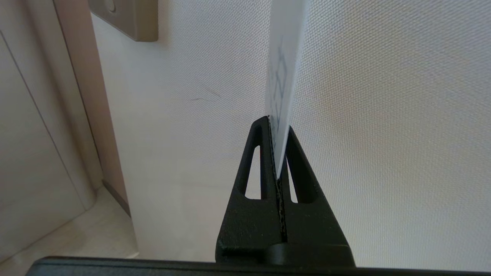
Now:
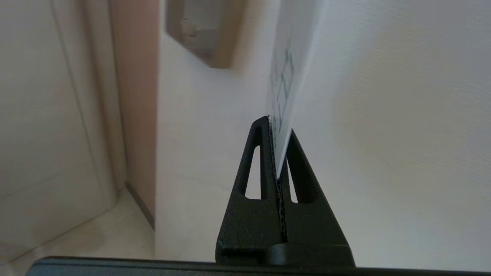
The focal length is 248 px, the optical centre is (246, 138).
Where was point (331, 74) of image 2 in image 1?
[232, 32]
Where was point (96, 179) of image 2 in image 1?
[69, 179]
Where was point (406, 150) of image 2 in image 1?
[301, 94]
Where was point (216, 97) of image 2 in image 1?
[151, 73]
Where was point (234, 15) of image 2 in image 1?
out of view
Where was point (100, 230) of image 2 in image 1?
[81, 231]
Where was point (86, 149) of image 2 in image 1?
[52, 149]
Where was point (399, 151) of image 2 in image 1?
[296, 96]
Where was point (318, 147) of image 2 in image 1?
[238, 106]
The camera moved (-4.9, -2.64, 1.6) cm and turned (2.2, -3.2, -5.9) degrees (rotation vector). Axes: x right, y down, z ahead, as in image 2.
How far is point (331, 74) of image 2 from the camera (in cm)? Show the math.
Match in image 1: (232, 32)
Lens distortion: small
With the camera's turn undone = (232, 32) rotated by (-2.2, 3.2, 5.9) degrees = (256, 43)
Shift in x = 256 - 331 = -75 px
Pixels from centre = 256 - 246 = 10 px
Depth = (focal length × move right - pixels from centre × move ahead) / shift = (248 × (-4.9) - 10 × 1.6) / (-75) = (-1215.2 - 16) / (-75) = -1231.2 / (-75) = 16.4 cm
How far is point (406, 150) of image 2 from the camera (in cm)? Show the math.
Match in image 1: (301, 94)
Lens distortion: small
With the camera's turn undone = (301, 94) rotated by (-2.2, 3.2, 5.9) degrees = (319, 110)
Shift in x = 319 - 406 = -87 px
Pixels from centre = 319 - 246 = 73 px
Depth = (focal length × move right - pixels from centre × move ahead) / shift = (248 × (-4.9) - 73 × 1.6) / (-87) = (-1215.2 - 116.8) / (-87) = -1332 / (-87) = 15.3 cm
